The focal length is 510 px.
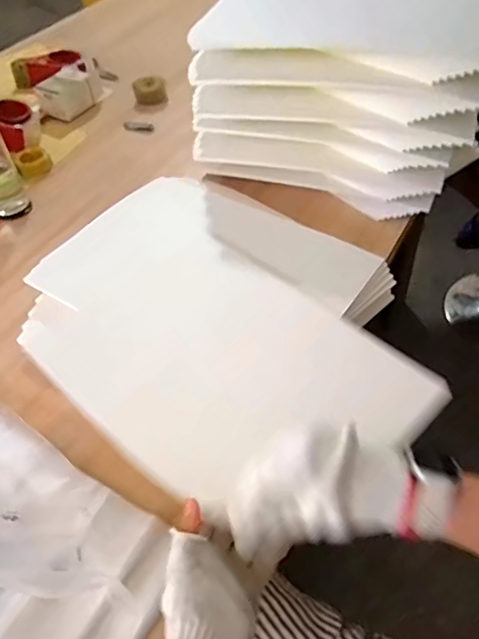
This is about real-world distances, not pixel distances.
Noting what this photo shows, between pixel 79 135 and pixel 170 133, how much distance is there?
23.0 centimetres

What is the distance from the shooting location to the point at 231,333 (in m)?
0.634

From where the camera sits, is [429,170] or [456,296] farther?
[456,296]

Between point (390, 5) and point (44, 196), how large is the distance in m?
0.700

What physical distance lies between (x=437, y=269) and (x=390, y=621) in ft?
3.718

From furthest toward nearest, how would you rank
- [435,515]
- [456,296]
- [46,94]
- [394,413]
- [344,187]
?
1. [456,296]
2. [46,94]
3. [344,187]
4. [394,413]
5. [435,515]

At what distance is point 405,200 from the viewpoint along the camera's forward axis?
31.84 inches

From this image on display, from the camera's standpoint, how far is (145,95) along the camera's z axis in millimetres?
1208

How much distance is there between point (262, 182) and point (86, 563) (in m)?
0.669

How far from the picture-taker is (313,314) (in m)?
0.633

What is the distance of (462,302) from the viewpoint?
188.0cm

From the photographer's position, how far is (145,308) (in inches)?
27.10

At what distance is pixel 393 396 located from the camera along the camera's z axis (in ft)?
1.899

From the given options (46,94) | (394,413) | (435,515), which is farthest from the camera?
(46,94)

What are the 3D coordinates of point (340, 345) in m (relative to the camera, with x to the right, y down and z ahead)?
(0.122, 0.031, 0.612)

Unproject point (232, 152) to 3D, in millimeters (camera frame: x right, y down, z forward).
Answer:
(-12, -294, 901)

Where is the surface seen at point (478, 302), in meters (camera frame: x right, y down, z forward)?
(0.863, -0.060, 1.799)

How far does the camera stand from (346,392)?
1.969 ft

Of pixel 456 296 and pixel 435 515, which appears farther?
pixel 456 296

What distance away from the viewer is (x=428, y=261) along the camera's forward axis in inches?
69.81

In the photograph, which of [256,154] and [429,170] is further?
[256,154]

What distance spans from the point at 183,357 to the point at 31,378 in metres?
0.216

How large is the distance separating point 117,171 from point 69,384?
23.99 inches
